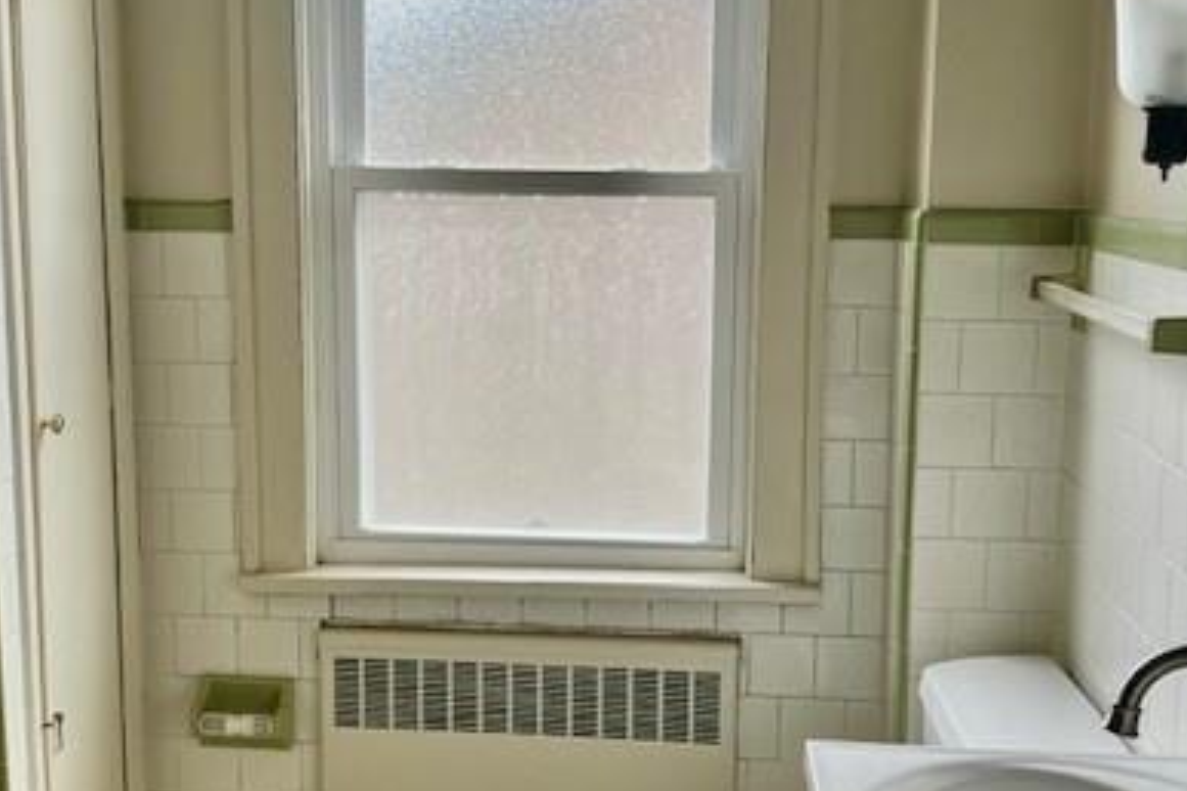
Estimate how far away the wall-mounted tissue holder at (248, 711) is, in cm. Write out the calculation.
Edges: (191, 711), (294, 711)
Actual size: about 18.6 cm
Size in pixels = 294 - 191 = 103 px
Focal length: about 1610 px
Depth = focal length * actual size / size in pixels = 1610 * 18.6 / 103 = 290.7 cm
